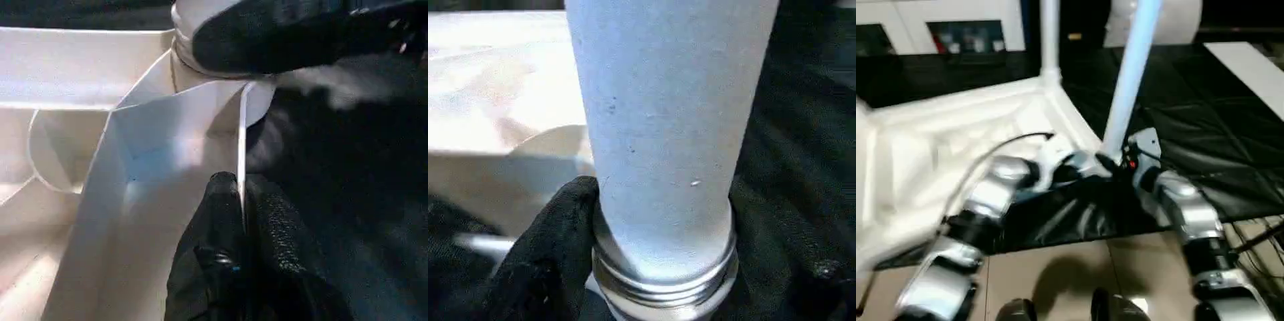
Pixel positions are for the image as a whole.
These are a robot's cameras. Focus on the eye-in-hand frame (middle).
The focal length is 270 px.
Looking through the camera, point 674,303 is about 0.084 meters away.
